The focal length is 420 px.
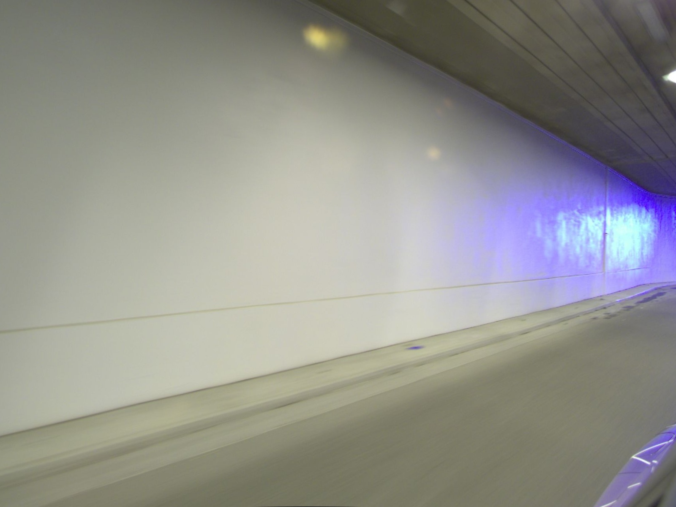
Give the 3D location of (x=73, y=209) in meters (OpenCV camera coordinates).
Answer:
(-2.18, -0.35, 3.30)

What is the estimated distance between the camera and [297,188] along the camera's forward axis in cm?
500

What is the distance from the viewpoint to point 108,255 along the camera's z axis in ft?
11.4

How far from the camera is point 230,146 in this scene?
4.34 meters

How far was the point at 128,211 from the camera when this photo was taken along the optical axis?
3594 millimetres

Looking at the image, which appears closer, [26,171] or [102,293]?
[26,171]

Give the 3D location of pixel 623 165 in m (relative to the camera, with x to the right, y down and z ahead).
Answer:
(10.01, -2.99, 15.55)

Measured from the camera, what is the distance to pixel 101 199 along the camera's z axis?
346 cm

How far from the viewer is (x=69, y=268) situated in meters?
3.29

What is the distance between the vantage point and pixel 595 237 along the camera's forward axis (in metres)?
13.8

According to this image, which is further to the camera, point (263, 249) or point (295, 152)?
point (295, 152)

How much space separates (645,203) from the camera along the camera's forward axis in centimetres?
1987

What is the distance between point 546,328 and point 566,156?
5300 millimetres

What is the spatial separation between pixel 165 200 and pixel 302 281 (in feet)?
6.18

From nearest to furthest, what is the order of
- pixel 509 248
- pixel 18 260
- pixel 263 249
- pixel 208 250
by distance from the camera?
pixel 18 260
pixel 208 250
pixel 263 249
pixel 509 248

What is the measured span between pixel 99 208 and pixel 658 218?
25.4 metres

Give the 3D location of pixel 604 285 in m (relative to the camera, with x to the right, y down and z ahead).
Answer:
(8.81, 1.03, 14.64)

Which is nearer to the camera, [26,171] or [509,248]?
[26,171]

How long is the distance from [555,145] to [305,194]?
28.0 ft

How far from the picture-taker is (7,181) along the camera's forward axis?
2.99 meters

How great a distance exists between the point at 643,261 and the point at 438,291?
17636 millimetres

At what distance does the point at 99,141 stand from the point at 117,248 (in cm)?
89

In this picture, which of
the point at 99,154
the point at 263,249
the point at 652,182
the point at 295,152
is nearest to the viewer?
the point at 99,154
